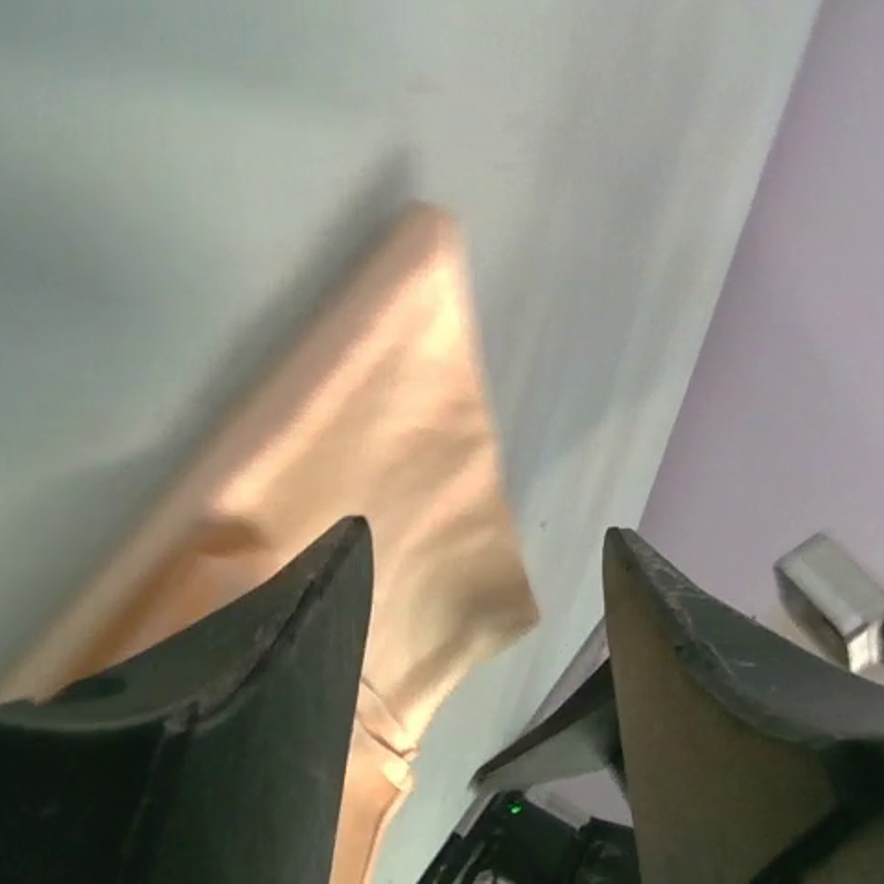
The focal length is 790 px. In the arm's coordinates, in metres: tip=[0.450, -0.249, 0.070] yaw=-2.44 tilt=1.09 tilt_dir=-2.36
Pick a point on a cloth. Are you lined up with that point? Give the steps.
Cloth: pixel (358, 433)
Where the gripper would land, going straight down: (275, 450)
Gap right in the picture ≈ 0.024 m
Gap up in the picture ≈ -0.016 m (measured in the arm's xy plane; from this camera angle, the point appears above the landing spot)
Picture right, in the arm's axes = (cos(yaw), sin(yaw)) = (cos(-2.44), sin(-2.44)) = (-0.764, -0.645)
Picture up, in the arm's axes = (-sin(yaw), cos(yaw)) = (0.645, -0.764)
Move = gap right × picture right + gap up × picture up = 0.024 × (-0.764, -0.645) + (-0.016) × (0.645, -0.764) = (-0.029, -0.003) m
Target = tip + move = (0.450, -0.249) + (-0.029, -0.003) = (0.421, -0.252) m
Length of the move = √((-0.029)² + (-0.003)²) = 0.029 m
Lined up (within 0.02 m)? 0.029 ≥ 0.02, so no
